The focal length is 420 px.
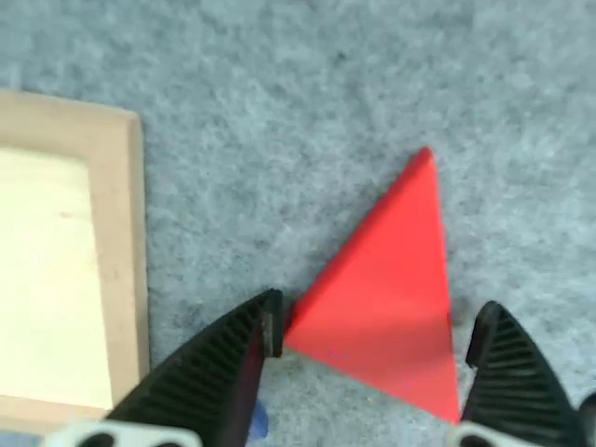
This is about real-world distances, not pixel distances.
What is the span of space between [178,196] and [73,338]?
0.06 meters

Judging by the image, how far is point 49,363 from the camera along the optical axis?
140mm

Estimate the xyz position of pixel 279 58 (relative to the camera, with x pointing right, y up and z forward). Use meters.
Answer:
(-0.006, 0.036, 0.091)

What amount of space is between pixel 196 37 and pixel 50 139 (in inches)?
1.56

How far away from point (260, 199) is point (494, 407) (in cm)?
6.9

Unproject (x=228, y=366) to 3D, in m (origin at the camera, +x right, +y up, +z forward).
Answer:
(-0.018, -0.031, 0.092)

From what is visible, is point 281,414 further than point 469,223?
Yes

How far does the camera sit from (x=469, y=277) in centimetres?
11.9

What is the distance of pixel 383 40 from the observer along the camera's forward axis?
3.49 inches

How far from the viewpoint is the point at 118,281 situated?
11.2cm

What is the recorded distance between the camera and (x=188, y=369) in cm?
8.9

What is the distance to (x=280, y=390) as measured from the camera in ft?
0.48

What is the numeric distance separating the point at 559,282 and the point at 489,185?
3.9 cm

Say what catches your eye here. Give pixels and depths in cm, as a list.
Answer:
- red triangle [391, 289]: 10.8 cm
- wooden tray [126, 250]: 10.7 cm

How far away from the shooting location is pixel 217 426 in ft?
0.25

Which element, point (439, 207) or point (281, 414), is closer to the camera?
point (439, 207)

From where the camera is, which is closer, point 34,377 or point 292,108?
point 292,108

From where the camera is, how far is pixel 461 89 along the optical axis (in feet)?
0.31
